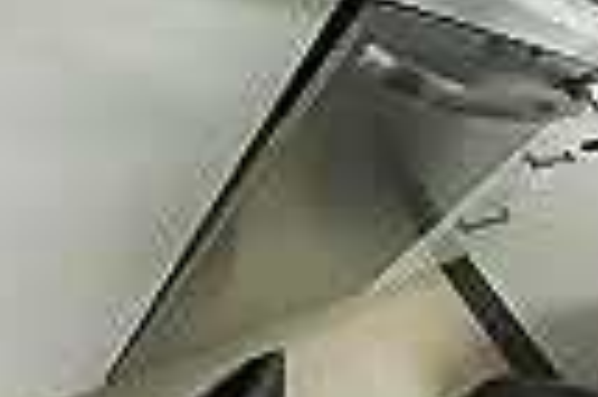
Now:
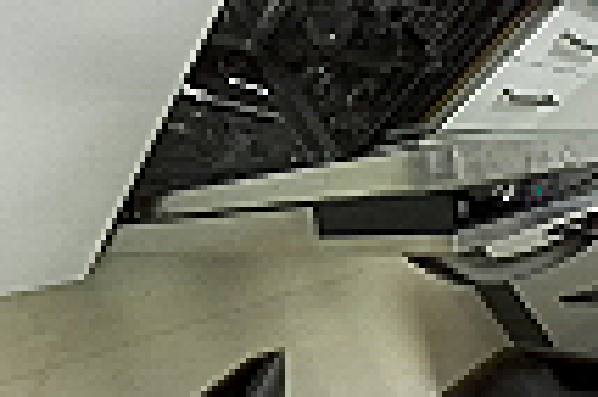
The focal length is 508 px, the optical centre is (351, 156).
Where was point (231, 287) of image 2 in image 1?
hidden
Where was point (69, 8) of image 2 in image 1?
[103, 154]
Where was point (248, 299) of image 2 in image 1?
hidden
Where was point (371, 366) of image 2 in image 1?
out of view
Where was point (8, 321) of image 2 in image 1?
out of view
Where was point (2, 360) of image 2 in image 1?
out of view
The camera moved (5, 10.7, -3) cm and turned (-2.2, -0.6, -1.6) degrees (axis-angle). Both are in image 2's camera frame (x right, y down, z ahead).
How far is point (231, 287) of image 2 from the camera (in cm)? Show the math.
Match in image 1: hidden, so can't triangulate
Depth by eye ≈ 112.2 cm
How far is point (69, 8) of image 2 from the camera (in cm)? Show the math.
Match in image 1: (103, 154)
Lens distortion: small
Corrected for the turn = (103, 154) rotated by (2.2, 0.6, 1.6) degrees = (110, 128)
Parallax in y = 128 − 8 = 120 px
Pixels from centre = 128 − 156 = -28 px
Depth = (focal length × move down − pixels from centre × move ahead) ÷ parallax = (508 × 10.7 − (-28) × (-3)) ÷ 120 = (5435.6 − 84) ÷ 120 = 5351.6 ÷ 120 = 44.6 cm
